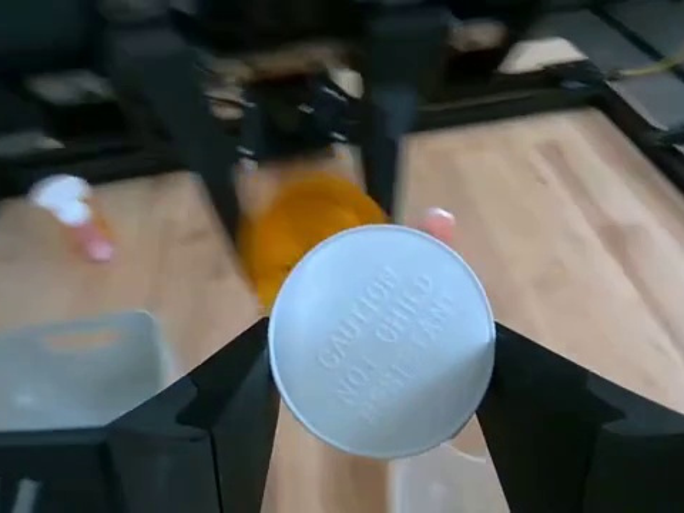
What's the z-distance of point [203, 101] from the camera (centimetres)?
Approximately 14 centimetres

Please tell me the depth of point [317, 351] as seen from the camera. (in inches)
Approximately 4 inches

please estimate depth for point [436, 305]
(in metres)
Approximately 0.09 metres

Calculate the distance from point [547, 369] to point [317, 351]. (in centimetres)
Approximately 4 centimetres

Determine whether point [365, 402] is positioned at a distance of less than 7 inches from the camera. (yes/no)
Yes

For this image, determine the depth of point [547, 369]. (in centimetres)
Approximately 8 centimetres

